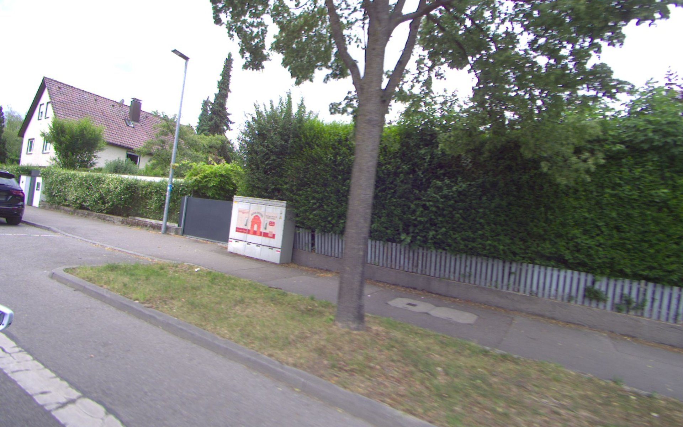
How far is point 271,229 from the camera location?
9.51 metres

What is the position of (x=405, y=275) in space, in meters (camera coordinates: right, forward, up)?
(1.44, 8.10, -1.17)

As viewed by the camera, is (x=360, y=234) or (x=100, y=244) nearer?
(x=360, y=234)

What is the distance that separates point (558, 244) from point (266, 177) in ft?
24.4

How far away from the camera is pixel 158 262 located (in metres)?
8.27

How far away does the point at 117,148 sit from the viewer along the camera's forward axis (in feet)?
98.0

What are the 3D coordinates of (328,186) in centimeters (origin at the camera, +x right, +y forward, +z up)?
(-37, 889, 90)

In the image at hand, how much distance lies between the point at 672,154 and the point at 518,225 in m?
2.51

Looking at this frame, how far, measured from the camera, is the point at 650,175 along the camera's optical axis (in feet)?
19.3

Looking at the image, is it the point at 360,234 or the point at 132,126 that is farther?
the point at 132,126

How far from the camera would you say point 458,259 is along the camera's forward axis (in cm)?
755

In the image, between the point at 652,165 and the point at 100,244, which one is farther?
the point at 100,244

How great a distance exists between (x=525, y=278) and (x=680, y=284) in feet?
7.43

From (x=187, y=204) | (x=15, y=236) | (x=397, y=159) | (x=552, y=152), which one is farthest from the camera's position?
(x=187, y=204)

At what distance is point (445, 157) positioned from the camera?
25.4 feet

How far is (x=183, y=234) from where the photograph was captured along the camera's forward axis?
12467 mm

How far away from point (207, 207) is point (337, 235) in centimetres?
552

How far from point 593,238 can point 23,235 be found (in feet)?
44.8

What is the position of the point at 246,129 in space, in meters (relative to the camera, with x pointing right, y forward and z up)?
(-2.74, 9.92, 2.55)

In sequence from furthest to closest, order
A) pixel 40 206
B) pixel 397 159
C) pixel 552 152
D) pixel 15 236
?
1. pixel 40 206
2. pixel 15 236
3. pixel 397 159
4. pixel 552 152

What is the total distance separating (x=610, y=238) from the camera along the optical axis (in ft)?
20.1

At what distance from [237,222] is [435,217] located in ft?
18.5

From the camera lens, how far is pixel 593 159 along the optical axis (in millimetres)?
6166
